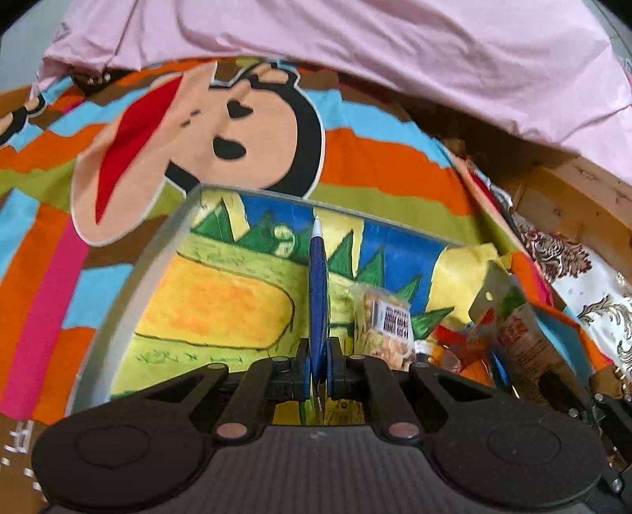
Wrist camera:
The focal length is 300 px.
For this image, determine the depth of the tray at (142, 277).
Around 194 mm.

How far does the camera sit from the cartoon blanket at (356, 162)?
Around 346 mm.

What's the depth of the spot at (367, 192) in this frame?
Around 336 mm.

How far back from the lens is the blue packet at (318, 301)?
Around 152 mm.

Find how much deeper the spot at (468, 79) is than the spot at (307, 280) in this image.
Around 128 mm.

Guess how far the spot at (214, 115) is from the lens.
Around 305 mm.

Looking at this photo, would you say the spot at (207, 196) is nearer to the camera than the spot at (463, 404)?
No.

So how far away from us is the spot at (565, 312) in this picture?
Around 273 mm.

